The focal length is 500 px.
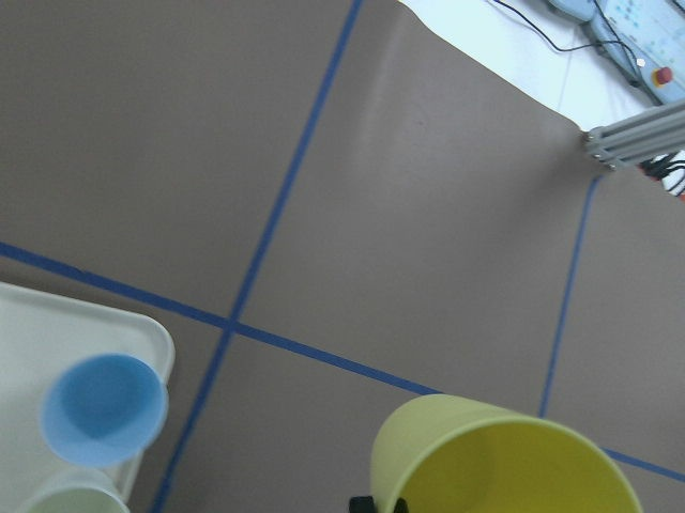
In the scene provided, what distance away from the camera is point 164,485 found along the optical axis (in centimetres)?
43.1

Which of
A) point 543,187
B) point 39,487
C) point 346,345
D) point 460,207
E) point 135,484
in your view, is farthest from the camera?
point 543,187

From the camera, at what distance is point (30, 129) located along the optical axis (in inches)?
15.41

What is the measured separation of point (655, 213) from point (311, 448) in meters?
0.674

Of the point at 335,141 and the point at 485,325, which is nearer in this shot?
the point at 335,141

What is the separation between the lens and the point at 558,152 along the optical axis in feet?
2.278

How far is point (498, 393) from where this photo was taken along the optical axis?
0.624 m

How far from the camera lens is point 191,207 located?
1.475 ft

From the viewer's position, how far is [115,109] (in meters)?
0.422

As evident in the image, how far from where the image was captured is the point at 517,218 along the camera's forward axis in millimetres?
650

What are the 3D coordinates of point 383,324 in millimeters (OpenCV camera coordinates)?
(44, 71, 546)

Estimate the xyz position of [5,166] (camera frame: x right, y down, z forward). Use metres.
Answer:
(-0.260, -0.072, 0.383)

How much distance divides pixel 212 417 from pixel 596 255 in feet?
1.907

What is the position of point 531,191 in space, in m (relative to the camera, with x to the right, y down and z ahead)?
(0.252, -0.091, 0.666)

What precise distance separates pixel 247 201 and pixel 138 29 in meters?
0.175

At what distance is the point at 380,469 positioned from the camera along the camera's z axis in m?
0.192

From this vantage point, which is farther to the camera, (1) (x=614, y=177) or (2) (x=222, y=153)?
(1) (x=614, y=177)

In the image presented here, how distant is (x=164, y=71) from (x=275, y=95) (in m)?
0.105

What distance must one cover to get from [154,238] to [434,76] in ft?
1.224

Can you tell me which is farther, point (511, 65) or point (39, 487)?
point (511, 65)

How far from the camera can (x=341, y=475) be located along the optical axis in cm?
51.5

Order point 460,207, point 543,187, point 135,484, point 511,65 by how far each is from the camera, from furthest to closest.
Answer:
point 511,65 > point 543,187 > point 460,207 > point 135,484

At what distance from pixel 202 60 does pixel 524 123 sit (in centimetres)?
42.4
